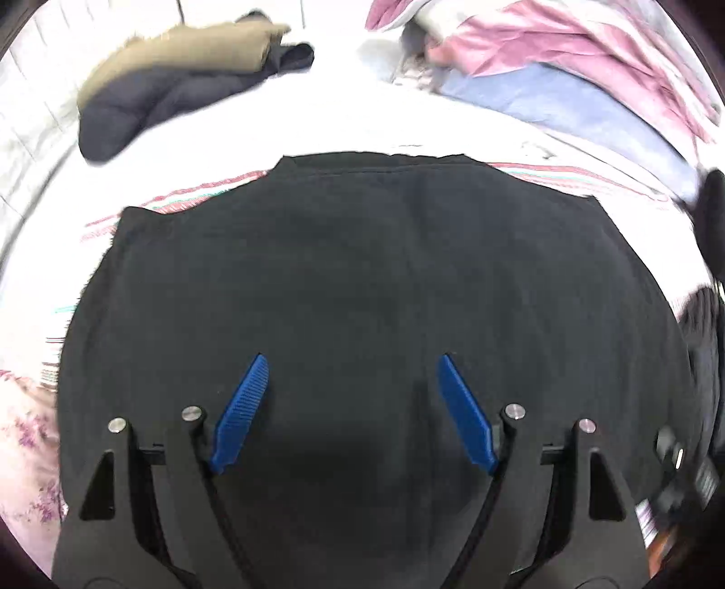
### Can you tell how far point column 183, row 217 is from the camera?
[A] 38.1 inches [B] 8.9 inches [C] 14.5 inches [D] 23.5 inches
B

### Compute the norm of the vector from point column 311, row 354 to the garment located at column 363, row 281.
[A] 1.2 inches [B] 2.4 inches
B

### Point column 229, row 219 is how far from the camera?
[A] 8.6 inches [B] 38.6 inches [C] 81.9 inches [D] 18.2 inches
A

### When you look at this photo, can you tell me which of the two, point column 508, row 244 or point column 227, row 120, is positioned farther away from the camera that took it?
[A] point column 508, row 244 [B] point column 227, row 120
B

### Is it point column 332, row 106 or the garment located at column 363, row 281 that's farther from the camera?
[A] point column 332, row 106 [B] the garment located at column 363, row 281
A

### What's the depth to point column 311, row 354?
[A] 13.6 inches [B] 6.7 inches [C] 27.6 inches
B

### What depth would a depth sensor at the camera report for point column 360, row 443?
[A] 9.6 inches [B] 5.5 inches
B

